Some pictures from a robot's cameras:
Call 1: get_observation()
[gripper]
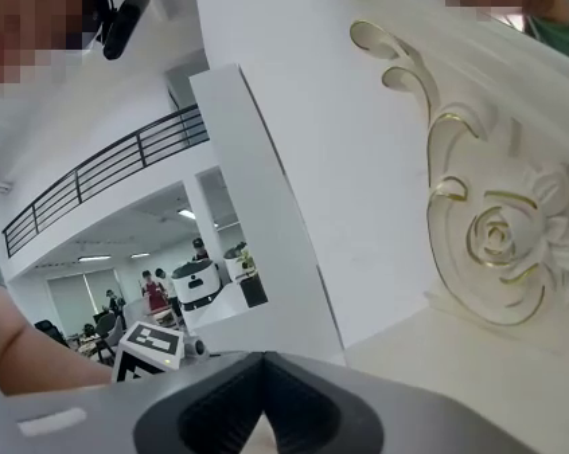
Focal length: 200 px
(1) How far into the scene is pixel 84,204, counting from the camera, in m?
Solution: 2.63 meters
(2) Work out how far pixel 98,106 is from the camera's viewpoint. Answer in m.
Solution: 2.92 meters
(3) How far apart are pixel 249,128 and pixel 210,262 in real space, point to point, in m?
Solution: 1.75 meters
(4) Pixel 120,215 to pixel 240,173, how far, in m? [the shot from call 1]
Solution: 3.32 meters
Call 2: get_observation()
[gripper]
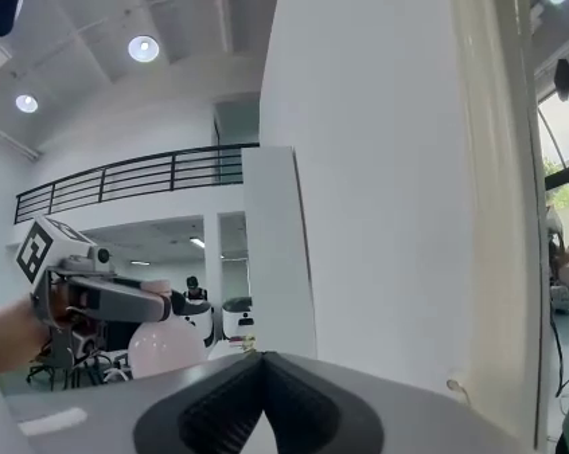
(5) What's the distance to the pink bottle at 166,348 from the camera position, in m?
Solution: 0.16 meters
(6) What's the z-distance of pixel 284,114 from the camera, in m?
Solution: 1.11 meters
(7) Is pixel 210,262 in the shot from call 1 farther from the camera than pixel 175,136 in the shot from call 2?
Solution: nope
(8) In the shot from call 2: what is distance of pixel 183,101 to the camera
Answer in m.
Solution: 3.64 meters
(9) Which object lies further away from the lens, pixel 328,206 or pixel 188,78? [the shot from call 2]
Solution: pixel 188,78
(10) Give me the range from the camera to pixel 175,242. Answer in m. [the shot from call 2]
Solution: 4.15 meters
